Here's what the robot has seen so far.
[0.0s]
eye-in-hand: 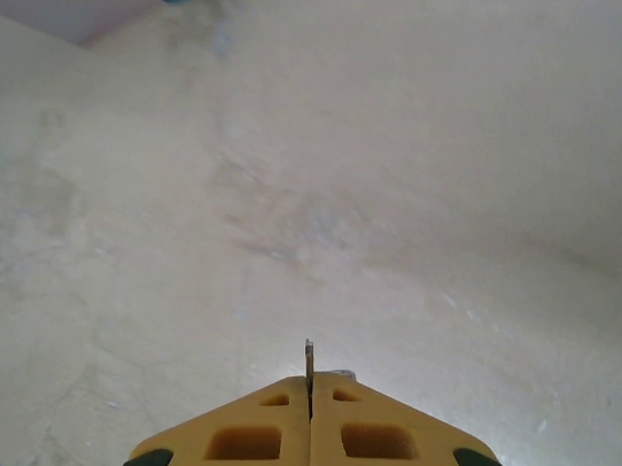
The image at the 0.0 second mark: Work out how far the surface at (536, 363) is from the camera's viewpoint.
14.4 centimeters
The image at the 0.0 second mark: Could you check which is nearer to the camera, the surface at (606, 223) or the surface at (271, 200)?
the surface at (606, 223)
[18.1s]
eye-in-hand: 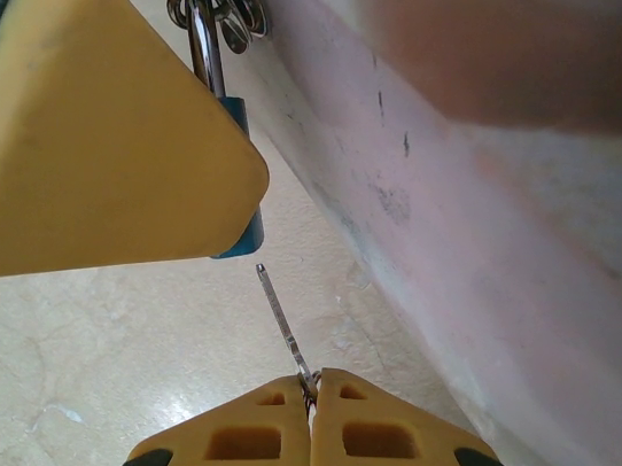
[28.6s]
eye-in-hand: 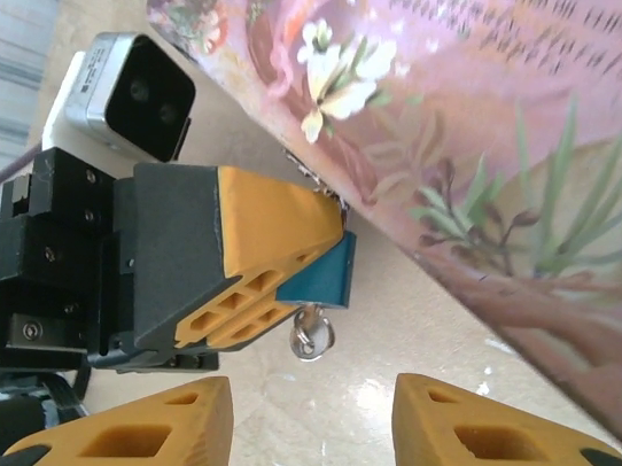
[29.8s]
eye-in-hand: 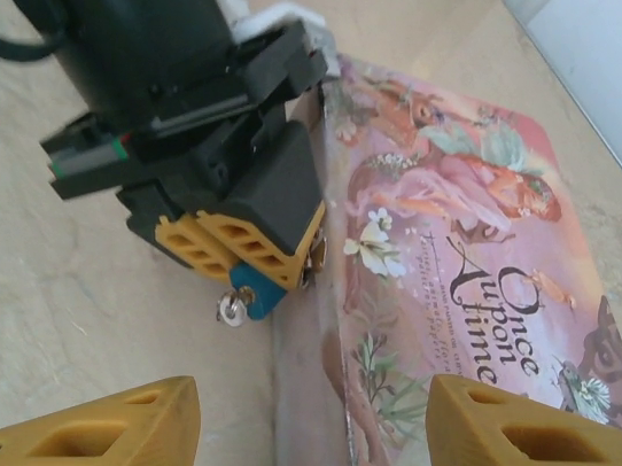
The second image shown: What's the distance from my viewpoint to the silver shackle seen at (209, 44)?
6.9 centimeters
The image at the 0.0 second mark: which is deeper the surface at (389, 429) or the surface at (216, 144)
the surface at (216, 144)
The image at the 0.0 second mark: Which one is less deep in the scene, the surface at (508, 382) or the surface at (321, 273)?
the surface at (508, 382)
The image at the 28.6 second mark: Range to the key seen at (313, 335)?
14.4 centimeters
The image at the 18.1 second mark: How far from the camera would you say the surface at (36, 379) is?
19.3 centimeters
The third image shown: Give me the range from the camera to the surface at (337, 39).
12.4 centimeters
